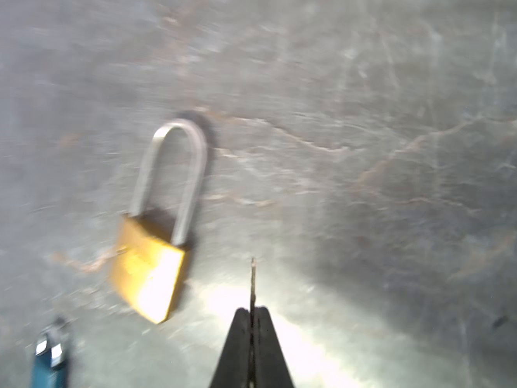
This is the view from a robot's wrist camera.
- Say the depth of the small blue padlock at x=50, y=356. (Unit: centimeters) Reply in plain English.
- Along the camera's viewing axis, the small blue padlock at x=50, y=356 is 22.6cm out.
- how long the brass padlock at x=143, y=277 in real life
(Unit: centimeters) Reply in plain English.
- The longest measurement of the brass padlock at x=143, y=277 is around 11.7cm.
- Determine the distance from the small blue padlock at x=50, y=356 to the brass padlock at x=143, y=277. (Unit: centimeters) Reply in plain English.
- The distance from the small blue padlock at x=50, y=356 to the brass padlock at x=143, y=277 is 15.0cm.
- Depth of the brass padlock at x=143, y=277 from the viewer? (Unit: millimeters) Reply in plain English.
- The camera is separated from the brass padlock at x=143, y=277 by 164mm.
